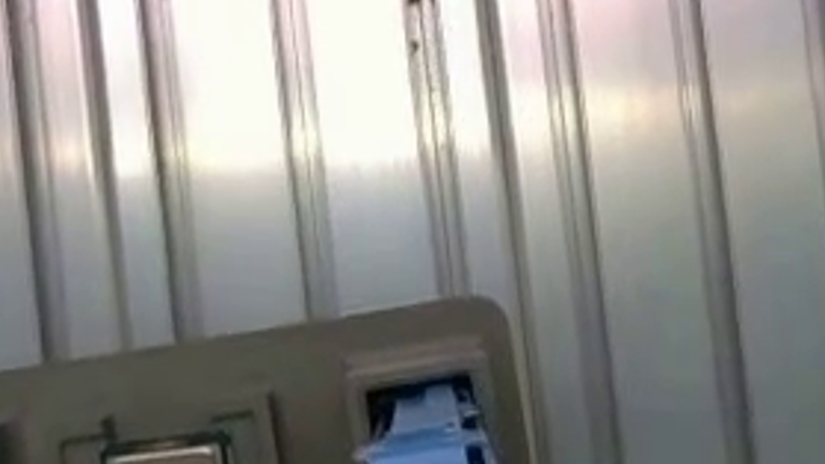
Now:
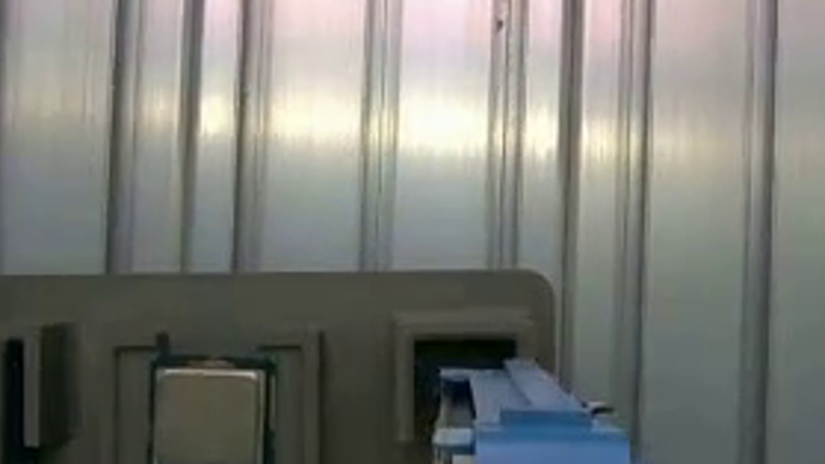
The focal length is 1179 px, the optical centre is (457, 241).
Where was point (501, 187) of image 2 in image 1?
[441, 214]
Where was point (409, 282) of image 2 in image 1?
[353, 327]
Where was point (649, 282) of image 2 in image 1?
[607, 289]
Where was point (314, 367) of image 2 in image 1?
[269, 432]
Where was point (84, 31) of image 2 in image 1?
out of view
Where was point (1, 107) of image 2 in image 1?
out of view
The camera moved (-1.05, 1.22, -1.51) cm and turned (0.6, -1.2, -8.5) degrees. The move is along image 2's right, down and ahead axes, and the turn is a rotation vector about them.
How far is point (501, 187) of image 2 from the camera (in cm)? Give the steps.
Match in image 1: (441, 214)
Lens distortion: small
Without the rotation = (441, 214) rotated by (-0.6, 1.2, 8.5) degrees = (469, 226)
Disparity in y = 226 - 187 = 39 px
Pixels from centre = 226 - 241 = -15 px
Depth = (focal length * move down - pixels from centre * move ahead) / disparity = (1179 * 1.22 - (-15) * (-1.51)) / 39 = (1438.38 - 22.65) / 39 = 1415.73 / 39 = 36.3 cm
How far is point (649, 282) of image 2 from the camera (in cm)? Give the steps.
Match in image 1: (607, 289)
Lens distortion: small
Without the rotation = (607, 289) rotated by (-0.6, 1.2, 8.5) degrees = (622, 325)
Disparity in y = 325 - 282 = 43 px
Pixels from centre = 325 - 241 = 84 px
Depth = (focal length * move down - pixels from centre * move ahead) / disparity = (1179 * 1.22 - 84 * (-1.51)) / 43 = (1438.38 - (-126.84)) / 43 = 1565.22 / 43 = 36.4 cm
